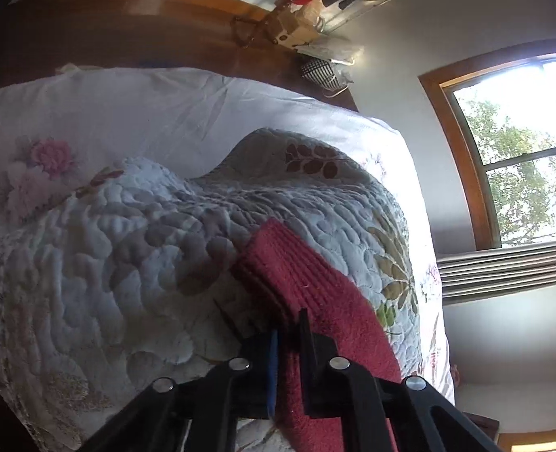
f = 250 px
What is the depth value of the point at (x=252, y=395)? 63 mm
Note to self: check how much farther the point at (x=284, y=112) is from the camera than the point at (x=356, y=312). 451 mm
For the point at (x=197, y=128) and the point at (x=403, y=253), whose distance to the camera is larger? The point at (x=197, y=128)
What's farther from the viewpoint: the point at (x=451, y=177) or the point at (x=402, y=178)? The point at (x=451, y=177)
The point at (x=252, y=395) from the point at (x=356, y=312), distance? 91 mm
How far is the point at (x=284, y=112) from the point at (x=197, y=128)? 247 mm
